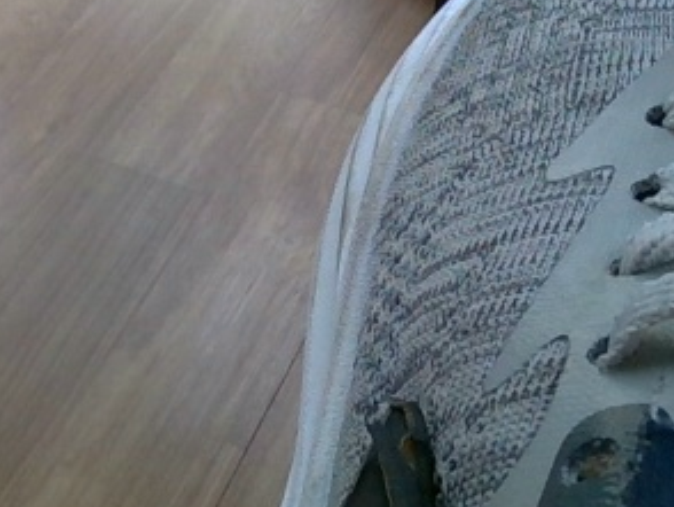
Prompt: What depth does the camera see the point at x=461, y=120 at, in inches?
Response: about 4.8 in

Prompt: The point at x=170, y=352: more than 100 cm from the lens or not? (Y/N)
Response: N

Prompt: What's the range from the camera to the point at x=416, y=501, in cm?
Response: about 7.9 cm

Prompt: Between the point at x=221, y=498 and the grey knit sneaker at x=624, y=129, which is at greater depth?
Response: the point at x=221, y=498

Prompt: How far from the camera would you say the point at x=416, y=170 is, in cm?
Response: about 12.3 cm

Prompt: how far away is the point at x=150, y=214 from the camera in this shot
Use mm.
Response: about 713 mm

